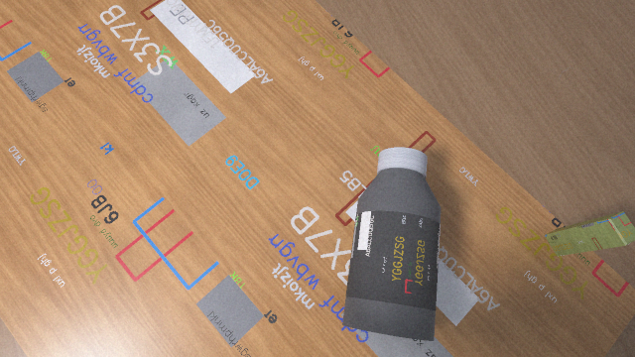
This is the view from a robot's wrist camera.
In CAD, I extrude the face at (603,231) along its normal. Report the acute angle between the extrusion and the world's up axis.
90°
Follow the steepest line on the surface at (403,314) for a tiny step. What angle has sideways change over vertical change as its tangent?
87°
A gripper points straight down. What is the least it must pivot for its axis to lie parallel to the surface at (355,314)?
33°
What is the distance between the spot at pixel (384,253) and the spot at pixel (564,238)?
127 mm
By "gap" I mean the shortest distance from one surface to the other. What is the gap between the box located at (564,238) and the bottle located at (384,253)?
81 mm
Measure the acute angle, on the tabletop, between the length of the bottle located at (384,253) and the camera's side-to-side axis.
81°
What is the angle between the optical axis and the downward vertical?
18°
